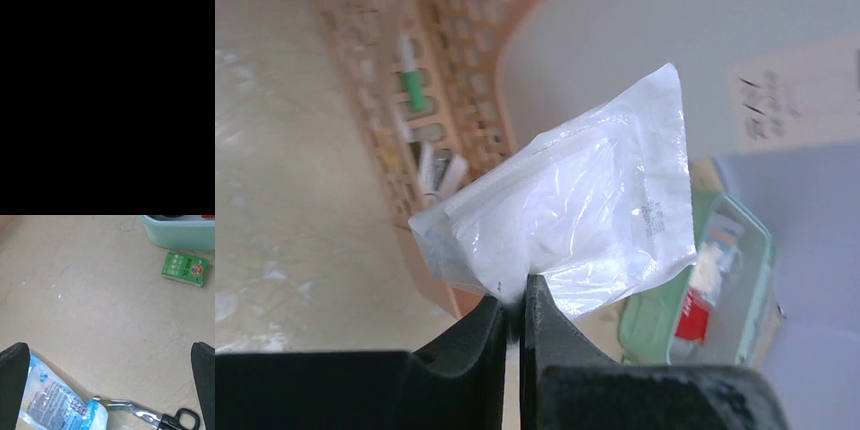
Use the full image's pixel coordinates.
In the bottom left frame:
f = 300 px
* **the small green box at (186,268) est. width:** 3.6 centimeters
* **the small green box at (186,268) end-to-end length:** 5.6 centimeters
